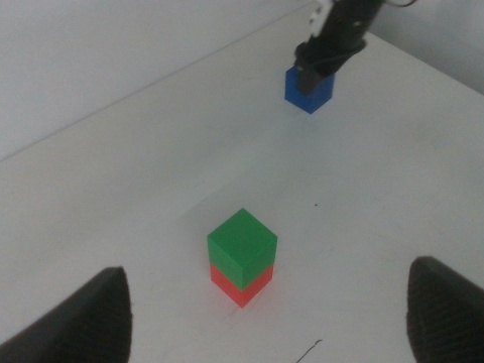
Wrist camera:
What is the forward (approach-axis) distance from the jaw tips to the green block, in cm?
28.9 centimeters forward.
Do I correct left or right to get aligned with the green block?
left
